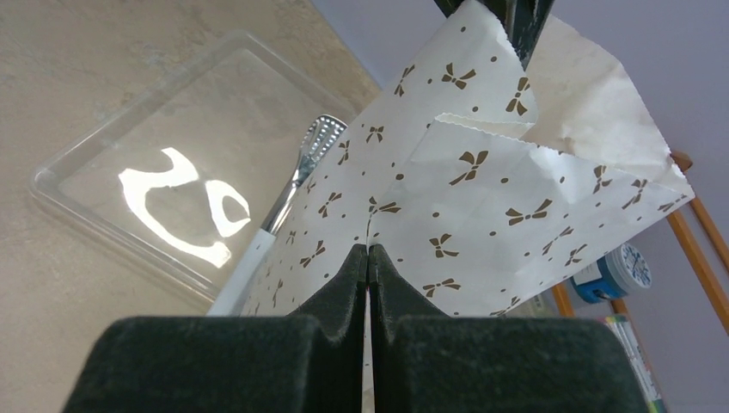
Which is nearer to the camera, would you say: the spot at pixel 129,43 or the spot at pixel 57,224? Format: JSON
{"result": "spot at pixel 57,224"}
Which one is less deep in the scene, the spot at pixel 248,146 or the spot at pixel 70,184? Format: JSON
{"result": "spot at pixel 70,184"}
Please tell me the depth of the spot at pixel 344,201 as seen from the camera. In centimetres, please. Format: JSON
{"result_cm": 19.7}
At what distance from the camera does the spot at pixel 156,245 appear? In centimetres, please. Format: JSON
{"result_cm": 39.8}
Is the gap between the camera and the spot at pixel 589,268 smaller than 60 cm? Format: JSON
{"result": true}
